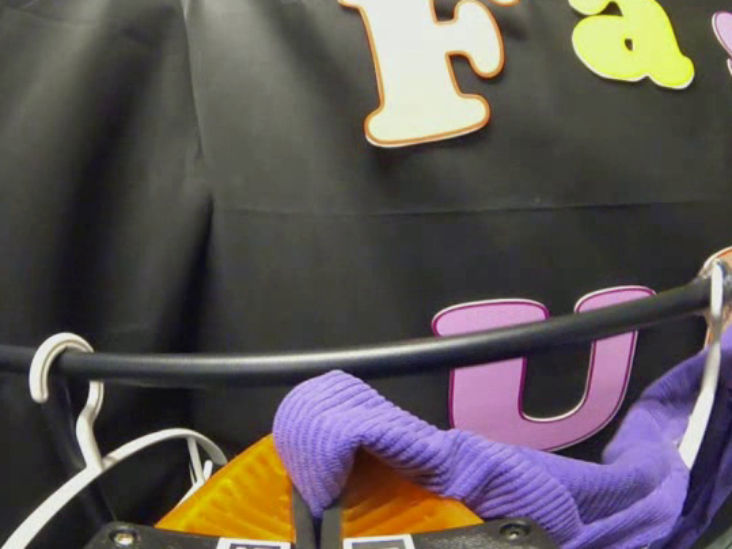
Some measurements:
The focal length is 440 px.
Input: So how far away from us is the black rail located at 397,356 in this picture? Round it. Don't use digits.
Output: Seventeen centimetres.
Input: Distance, the black rail located at 397,356 to the spot at pixel 16,493? Round it. Don't use digits.
Output: Thirty-four centimetres.
Input: What's the depth to the spot at pixel 167,136? Round it. Don't use digits.
Output: Forty-five centimetres.
Input: nearer the camera? the spot at pixel 122,311 or the spot at pixel 16,493
Output: The spot at pixel 16,493.
Input: What is the true 3D distance from the spot at pixel 65,267 to the spot at pixel 243,246? Round it. Don't use digits.
Output: Twenty-four centimetres.
